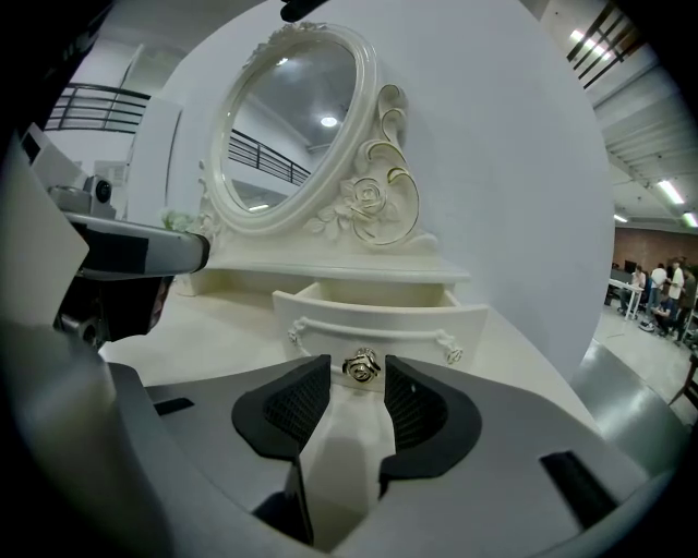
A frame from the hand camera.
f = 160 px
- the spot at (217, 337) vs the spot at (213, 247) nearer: The spot at (217, 337)
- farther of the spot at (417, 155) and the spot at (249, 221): The spot at (249, 221)
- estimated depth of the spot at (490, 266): 24.1 cm
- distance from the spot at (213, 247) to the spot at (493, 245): 67.8 cm
